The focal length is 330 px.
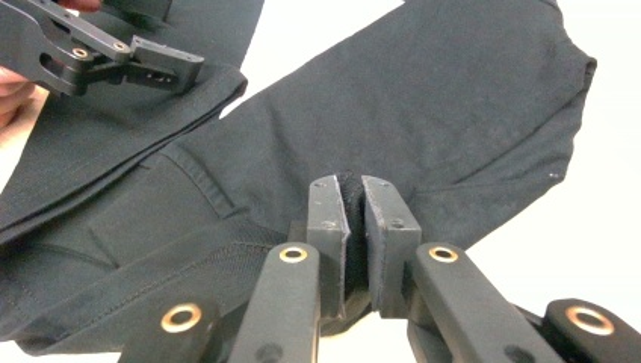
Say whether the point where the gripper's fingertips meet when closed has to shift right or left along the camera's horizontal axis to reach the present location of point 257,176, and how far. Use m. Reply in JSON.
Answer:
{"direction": "left", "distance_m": 0.041}

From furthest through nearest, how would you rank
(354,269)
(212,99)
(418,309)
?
(212,99), (354,269), (418,309)

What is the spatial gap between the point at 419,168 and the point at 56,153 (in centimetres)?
19.4

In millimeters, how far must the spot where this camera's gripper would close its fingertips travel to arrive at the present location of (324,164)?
62

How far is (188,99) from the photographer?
197 millimetres

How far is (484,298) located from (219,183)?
0.137 meters

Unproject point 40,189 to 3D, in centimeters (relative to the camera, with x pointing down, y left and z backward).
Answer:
(0.4, 13.6, -15.9)

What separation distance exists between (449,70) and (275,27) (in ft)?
0.398

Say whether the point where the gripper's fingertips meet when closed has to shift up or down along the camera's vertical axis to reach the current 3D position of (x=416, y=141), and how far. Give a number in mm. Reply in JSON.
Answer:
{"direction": "up", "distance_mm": 28}

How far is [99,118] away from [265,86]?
10.0 cm

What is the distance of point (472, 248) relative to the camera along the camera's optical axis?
0.496 feet

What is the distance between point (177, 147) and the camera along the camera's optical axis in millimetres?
176

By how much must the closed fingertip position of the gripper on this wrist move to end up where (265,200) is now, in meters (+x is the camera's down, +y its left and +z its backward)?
(0.003, 0.036, -0.049)

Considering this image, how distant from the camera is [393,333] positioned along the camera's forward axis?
13.5cm

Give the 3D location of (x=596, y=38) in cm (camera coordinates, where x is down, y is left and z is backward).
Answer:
(-9.4, -18.2, -21.5)

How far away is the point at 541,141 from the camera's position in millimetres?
173

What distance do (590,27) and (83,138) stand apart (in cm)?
32.8

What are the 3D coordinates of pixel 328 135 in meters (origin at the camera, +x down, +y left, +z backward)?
(-0.025, -0.005, -0.182)

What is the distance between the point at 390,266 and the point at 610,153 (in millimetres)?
171

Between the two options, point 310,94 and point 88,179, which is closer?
point 88,179

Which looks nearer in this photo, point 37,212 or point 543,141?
point 37,212

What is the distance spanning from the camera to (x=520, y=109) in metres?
0.183

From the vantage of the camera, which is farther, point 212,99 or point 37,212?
point 212,99

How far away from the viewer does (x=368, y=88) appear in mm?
198

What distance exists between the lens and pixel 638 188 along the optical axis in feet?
0.532

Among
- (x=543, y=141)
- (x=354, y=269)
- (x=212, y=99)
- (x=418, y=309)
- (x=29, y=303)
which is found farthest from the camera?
(x=212, y=99)

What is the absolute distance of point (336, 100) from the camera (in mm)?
195
